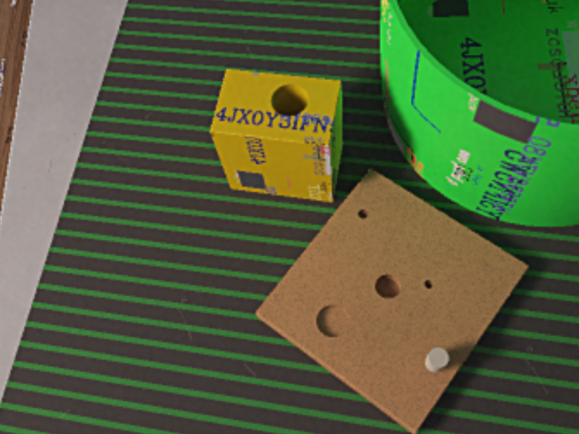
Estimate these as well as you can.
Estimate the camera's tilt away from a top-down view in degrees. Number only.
24

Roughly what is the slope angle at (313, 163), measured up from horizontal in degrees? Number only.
90

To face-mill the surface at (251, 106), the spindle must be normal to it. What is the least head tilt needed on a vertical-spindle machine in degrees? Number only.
0

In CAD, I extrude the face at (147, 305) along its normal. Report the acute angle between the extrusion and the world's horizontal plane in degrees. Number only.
90

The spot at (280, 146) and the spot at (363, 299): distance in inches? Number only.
4

